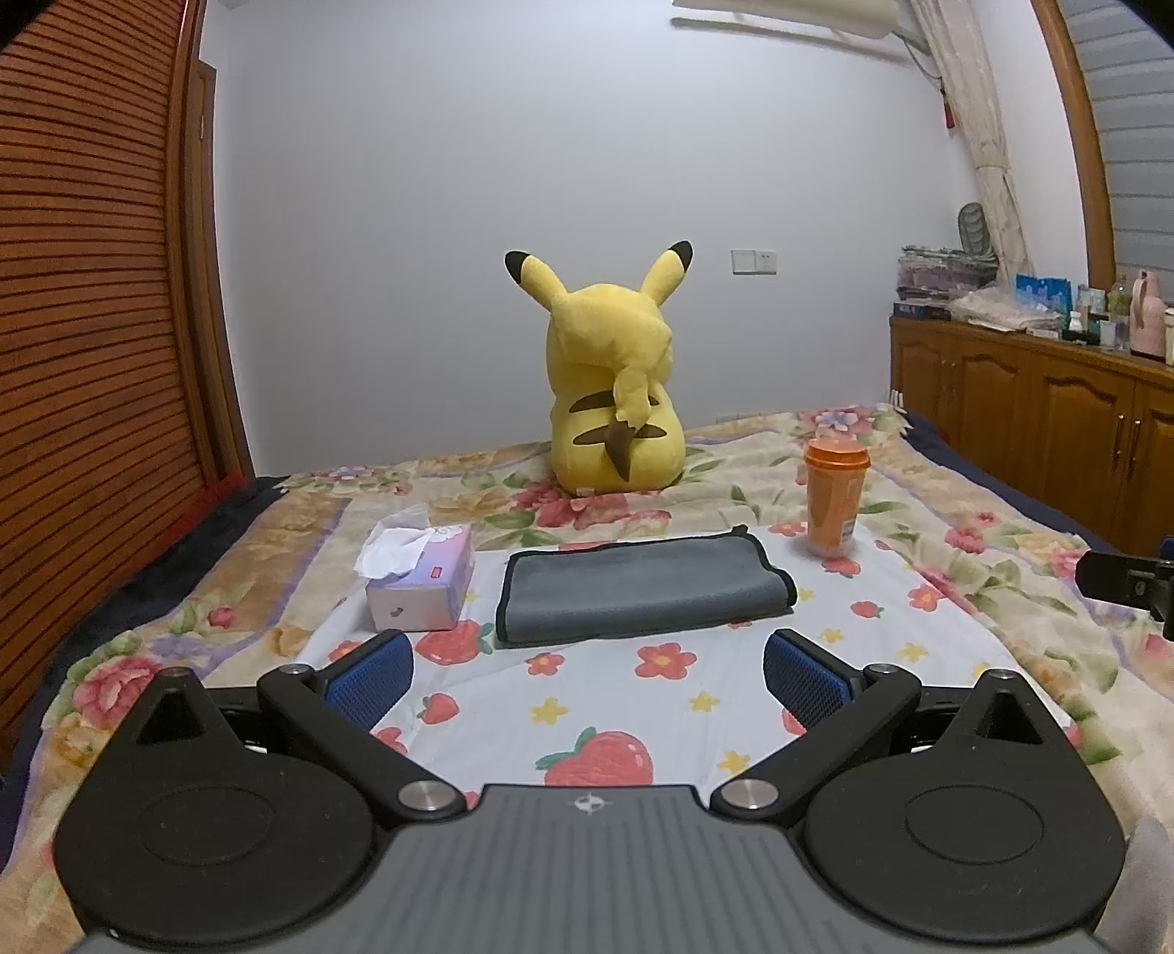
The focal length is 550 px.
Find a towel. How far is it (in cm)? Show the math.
Location: (642, 584)
Edge pixels: (498, 603), (783, 570)
Size in the image = sqrt((783 - 498)^2 + (603 - 570)^2) = 287 px
Real size ≈ 29.9 cm
Distance = focal length * real size / size in the image = 550 * 29.9 / 287 = 57.3 cm
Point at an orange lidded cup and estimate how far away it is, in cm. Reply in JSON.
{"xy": [836, 500], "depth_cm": 58.8}
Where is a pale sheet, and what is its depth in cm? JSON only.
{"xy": [683, 690], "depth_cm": 43.1}
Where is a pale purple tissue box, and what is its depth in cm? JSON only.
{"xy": [422, 579], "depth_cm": 52.6}
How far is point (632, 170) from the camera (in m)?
1.607
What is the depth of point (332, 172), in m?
1.494
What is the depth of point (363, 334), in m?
1.727
